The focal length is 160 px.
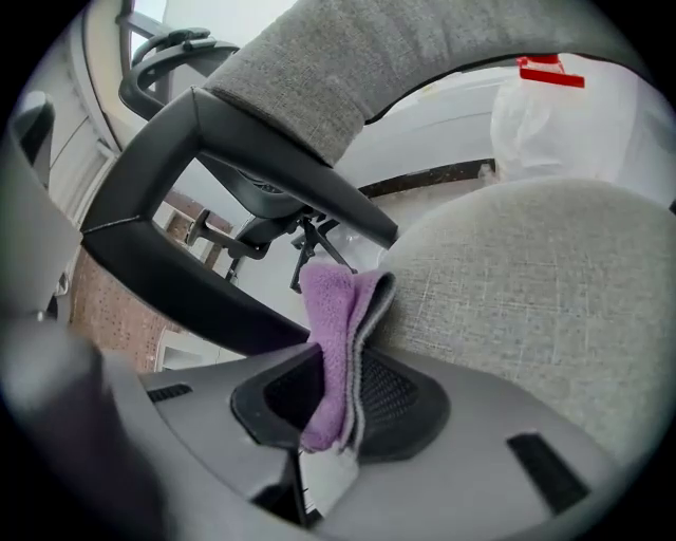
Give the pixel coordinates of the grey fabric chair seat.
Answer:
[528, 296]

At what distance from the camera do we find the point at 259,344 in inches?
3.97

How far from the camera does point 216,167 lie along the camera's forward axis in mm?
301

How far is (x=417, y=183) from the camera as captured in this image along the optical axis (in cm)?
71.2

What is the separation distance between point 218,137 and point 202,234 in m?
0.563

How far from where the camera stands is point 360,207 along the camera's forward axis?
0.150m

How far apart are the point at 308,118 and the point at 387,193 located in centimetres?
88.2

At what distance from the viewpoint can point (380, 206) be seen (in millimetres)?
865

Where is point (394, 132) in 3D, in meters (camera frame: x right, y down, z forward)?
(0.225, -0.550, 0.522)

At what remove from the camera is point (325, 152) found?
11.0 cm

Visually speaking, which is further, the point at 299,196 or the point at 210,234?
the point at 210,234

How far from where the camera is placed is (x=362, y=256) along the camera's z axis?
0.860 m

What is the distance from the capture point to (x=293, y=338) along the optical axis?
4.69 inches

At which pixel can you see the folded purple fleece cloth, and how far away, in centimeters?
(330, 306), 9.9 centimeters

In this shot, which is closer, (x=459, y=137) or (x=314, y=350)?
(x=314, y=350)

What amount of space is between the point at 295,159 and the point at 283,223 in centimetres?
46.3

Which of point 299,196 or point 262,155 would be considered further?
point 299,196

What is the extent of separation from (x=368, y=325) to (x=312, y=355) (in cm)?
4.0

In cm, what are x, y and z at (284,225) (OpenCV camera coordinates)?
(-19.3, -14.3, 53.1)
